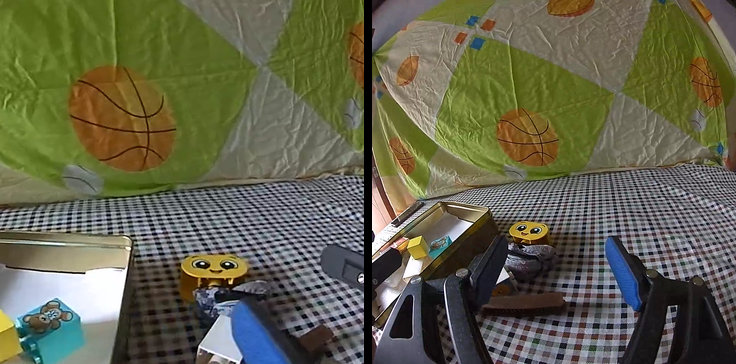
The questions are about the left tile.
Find the distance between the point at column 224, row 247 and the camera. I need it in cm. Answer in JSON. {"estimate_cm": 37.5}
For this photo, is the point at column 338, row 101 or the checked cloth at column 215, row 220 closer to the camera? Answer in JSON. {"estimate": "checked cloth at column 215, row 220"}
Which one is closer to the lens, the teal bear block at column 52, row 332 or the point at column 334, row 297, in this image? Answer in JSON. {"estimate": "teal bear block at column 52, row 332"}
Looking at this photo, is the gold tin at column 53, row 243 farther from the camera than the point at column 219, row 54? Answer in JSON. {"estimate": false}
10cm — is the yellow smiley block at column 213, row 272 closer than that to the camera? Answer in JSON. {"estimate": false}
